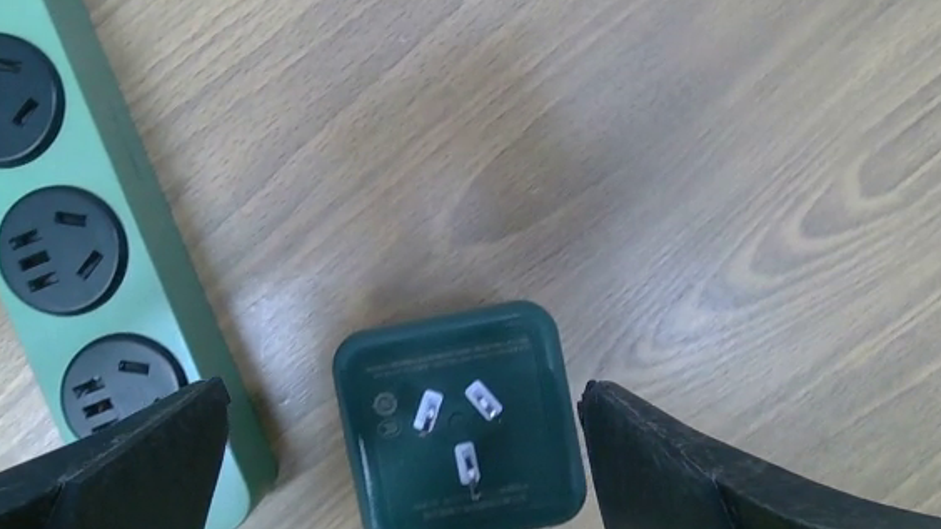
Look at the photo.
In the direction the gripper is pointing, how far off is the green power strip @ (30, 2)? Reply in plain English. The remaining forward travel before the fingers are even with the green power strip @ (30, 2) is 9.9 cm.
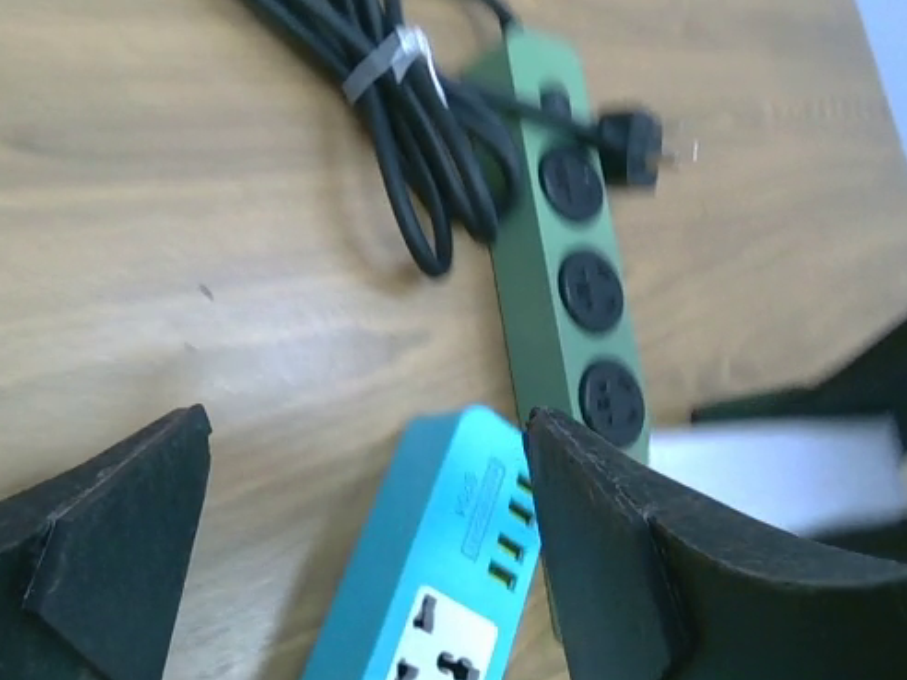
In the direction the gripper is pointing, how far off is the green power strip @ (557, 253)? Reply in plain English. The remaining forward travel before the fingers are even with the green power strip @ (557, 253) is 12.0 cm.
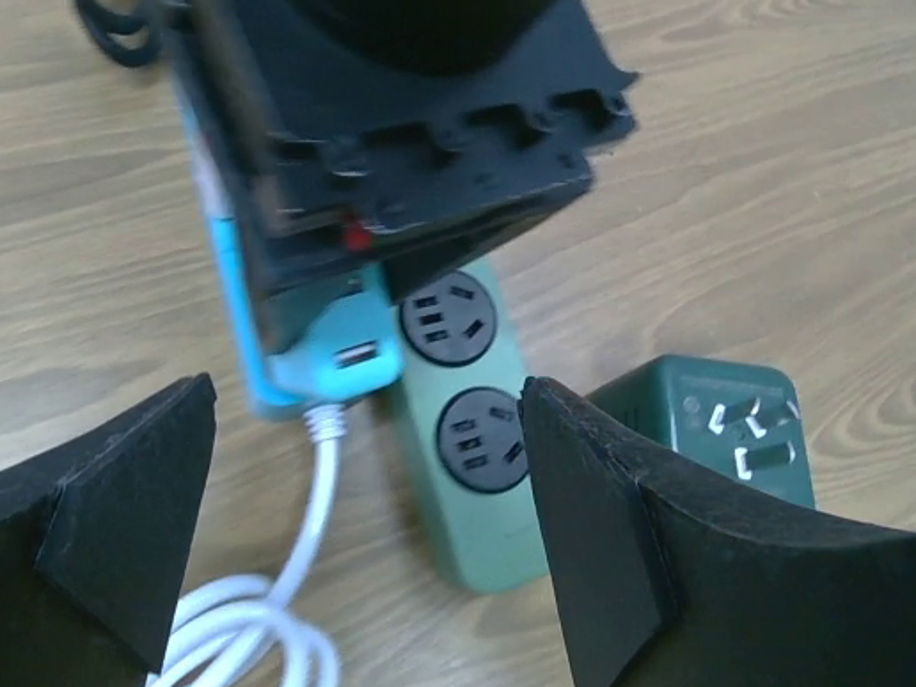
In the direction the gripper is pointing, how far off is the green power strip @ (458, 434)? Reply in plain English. The remaining forward travel before the fingers are even with the green power strip @ (458, 434) is 3.4 cm.
